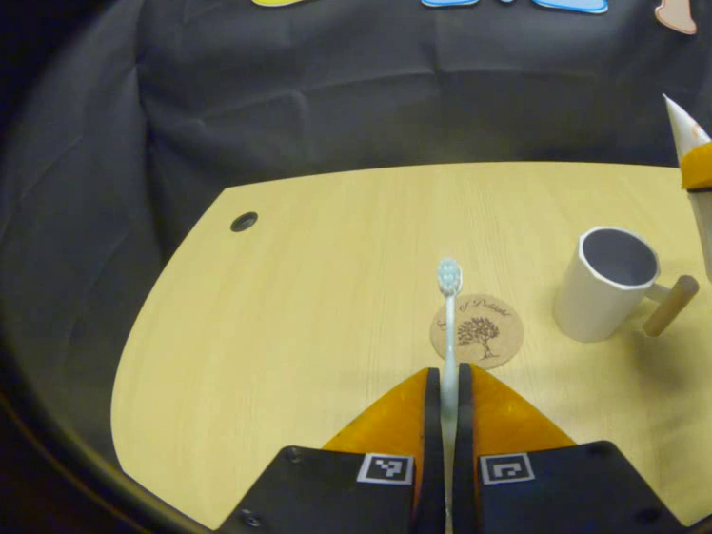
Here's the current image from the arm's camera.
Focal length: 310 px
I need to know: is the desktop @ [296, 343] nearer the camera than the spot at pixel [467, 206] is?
Yes

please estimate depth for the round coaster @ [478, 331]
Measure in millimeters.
Depth: 283 millimeters.

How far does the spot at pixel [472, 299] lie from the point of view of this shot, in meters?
Somewhere near 0.312 meters.

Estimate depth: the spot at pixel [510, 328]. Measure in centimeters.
Roughly 27.4 centimeters from the viewpoint.

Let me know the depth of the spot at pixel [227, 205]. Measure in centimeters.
Close to 63.5 centimeters.

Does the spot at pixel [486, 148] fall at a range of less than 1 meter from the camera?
Yes

